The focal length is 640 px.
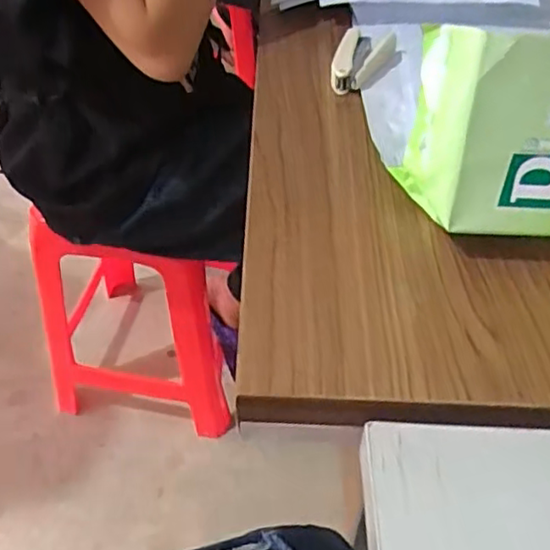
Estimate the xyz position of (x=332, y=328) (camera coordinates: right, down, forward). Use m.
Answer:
(0.032, 0.030, 0.369)

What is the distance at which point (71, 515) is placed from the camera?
102.5 cm

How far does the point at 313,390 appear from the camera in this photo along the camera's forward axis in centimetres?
33.8

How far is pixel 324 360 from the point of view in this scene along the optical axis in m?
0.352

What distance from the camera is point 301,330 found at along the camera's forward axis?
368 mm

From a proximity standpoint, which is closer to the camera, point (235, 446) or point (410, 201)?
point (410, 201)

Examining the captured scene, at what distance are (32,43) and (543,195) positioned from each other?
484 millimetres

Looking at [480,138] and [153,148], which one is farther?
[153,148]

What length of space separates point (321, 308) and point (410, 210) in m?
0.112

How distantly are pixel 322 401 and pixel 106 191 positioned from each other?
1.682 ft

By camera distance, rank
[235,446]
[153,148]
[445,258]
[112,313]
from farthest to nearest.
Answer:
[112,313], [235,446], [153,148], [445,258]

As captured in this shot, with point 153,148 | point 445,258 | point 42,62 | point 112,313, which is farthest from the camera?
point 112,313

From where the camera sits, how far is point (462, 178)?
0.371m

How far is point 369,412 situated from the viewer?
338 millimetres

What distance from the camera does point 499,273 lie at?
400mm

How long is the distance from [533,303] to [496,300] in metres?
0.021

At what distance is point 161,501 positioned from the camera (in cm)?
104.2

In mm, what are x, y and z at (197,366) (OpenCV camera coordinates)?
(-133, 157, 1110)

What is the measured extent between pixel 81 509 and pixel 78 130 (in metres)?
0.627

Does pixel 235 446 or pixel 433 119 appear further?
pixel 235 446

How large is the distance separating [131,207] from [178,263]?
0.738 ft

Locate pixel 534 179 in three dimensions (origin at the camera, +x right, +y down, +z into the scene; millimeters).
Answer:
(147, -55, 373)

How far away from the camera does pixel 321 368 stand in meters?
0.349
